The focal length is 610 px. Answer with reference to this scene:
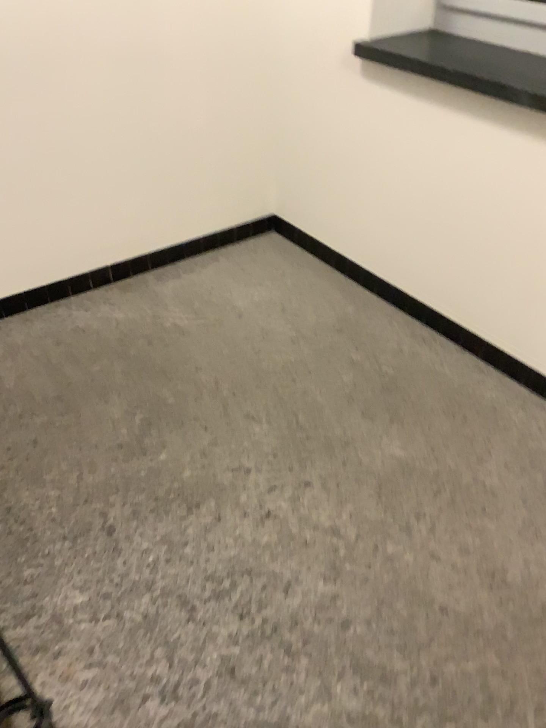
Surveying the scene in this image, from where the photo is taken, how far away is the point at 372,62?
230cm

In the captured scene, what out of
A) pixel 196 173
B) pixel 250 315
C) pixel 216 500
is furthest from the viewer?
pixel 196 173

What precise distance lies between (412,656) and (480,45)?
209 cm

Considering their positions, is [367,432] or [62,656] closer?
[62,656]

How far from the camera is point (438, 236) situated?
235cm

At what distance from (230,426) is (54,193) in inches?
48.2

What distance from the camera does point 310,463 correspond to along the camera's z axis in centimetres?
199

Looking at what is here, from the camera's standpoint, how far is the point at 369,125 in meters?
2.43

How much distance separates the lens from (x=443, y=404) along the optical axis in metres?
2.21

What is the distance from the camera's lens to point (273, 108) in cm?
284

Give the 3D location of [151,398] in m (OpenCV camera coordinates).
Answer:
(-0.44, 0.15, 2.22)

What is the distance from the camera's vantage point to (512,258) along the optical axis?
210cm

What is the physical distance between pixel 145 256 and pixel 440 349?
144 cm

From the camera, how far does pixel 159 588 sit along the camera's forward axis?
5.38 ft

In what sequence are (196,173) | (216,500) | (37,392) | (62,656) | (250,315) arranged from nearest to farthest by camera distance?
(62,656) → (216,500) → (37,392) → (250,315) → (196,173)

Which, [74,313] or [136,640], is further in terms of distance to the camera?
[74,313]

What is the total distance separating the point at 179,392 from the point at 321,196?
1.21m

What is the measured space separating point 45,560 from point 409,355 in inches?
59.3

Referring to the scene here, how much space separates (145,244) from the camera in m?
2.87

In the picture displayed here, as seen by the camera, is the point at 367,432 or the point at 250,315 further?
the point at 250,315

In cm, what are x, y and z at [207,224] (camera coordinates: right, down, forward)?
(-32, -66, 304)

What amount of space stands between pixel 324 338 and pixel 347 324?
0.14 m

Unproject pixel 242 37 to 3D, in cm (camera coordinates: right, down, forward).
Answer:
(-13, -139, 264)
